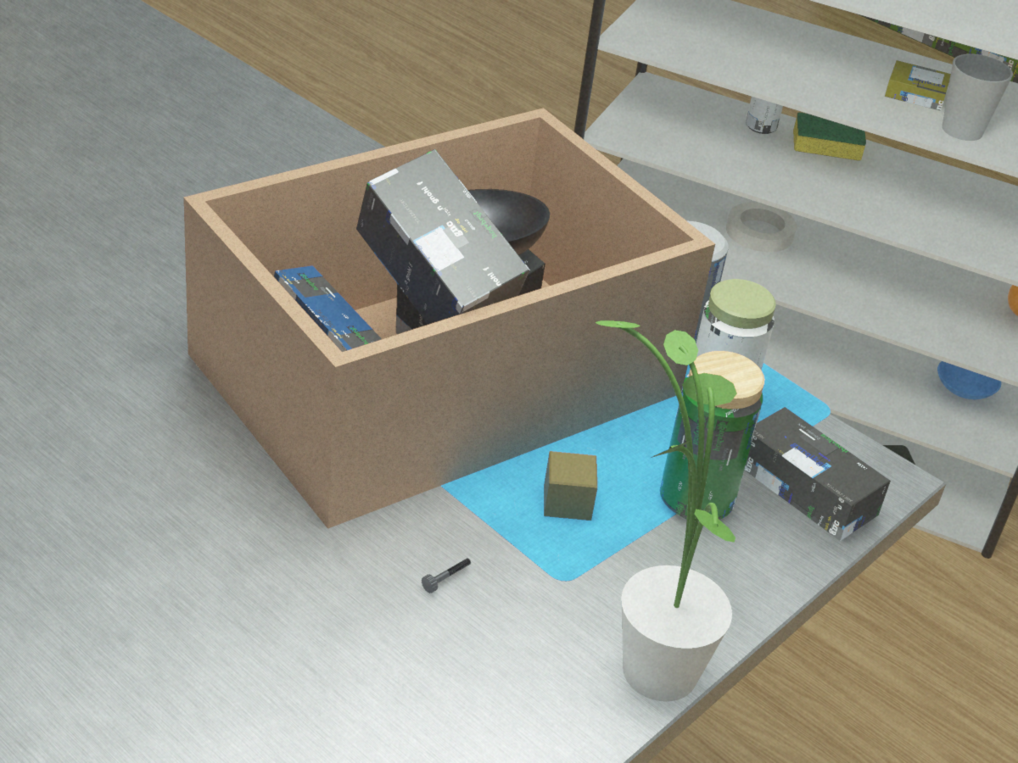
Q: Of point (390, 325) and the jar near (725, 437), which lies nearer to the camera?
a) point (390, 325)
b) the jar near (725, 437)
A: b
Q: depth from camera for point (550, 168)
a) 1.52 metres
b) 6.14 metres
c) 12.36 metres
d) 3.05 metres
A: a
Q: How far is the bolt near (433, 581) from where the picture was taken?
a) 0.66 metres
b) 1.23 metres
A: b
Q: How far off is the cube near (570, 486) from whoever took this picture?
a) 0.65 metres
b) 1.29 metres
c) 5.14 metres
d) 2.58 metres
A: b
Q: Need depth of the box near (815, 474) from the camera.
a) 0.87 metres
b) 1.33 metres
A: b
Q: How much farther away does point (275, 168) sit than point (212, 261)?
a) 0.19 metres
b) 0.38 metres
A: b
Q: Checking: how far is point (875, 503) from my camera right now?
a) 7.23 metres
b) 4.12 metres
c) 2.35 metres
d) 1.34 metres
A: d
